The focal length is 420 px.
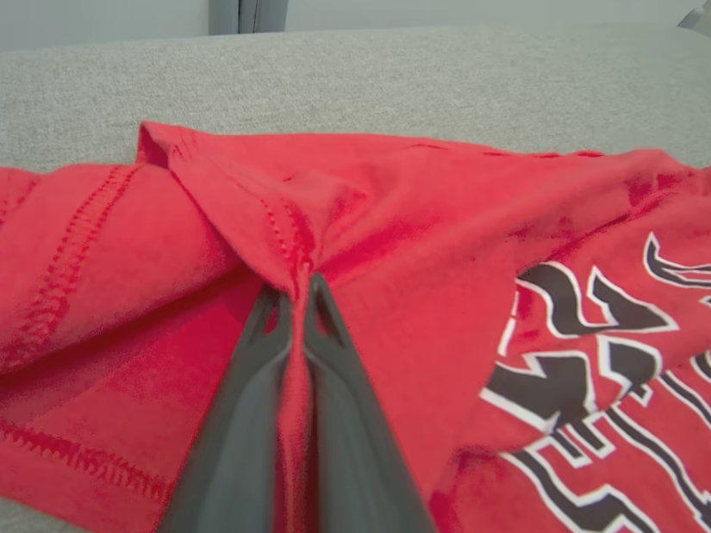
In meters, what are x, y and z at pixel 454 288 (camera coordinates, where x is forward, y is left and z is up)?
(0.129, -0.028, -0.006)

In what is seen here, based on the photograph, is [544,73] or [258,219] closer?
[258,219]

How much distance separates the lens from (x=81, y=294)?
8.0 cm

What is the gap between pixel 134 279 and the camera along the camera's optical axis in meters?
0.087

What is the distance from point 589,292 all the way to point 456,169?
0.214ft

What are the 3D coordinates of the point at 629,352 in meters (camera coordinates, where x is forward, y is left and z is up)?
(0.136, -0.079, -0.025)

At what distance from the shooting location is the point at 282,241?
100 millimetres

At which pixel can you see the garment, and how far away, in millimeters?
[403,223], 130 millimeters

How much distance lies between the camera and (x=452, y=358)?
120mm

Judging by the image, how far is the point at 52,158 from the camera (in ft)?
0.463

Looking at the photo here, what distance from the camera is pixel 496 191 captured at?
154 mm

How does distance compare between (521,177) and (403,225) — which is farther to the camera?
(521,177)

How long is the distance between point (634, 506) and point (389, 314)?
9.4cm

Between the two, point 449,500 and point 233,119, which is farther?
point 233,119

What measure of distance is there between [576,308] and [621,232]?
0.177 feet

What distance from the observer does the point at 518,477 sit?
126 mm

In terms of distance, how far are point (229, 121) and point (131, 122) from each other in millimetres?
42

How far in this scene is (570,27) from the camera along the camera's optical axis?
363 millimetres
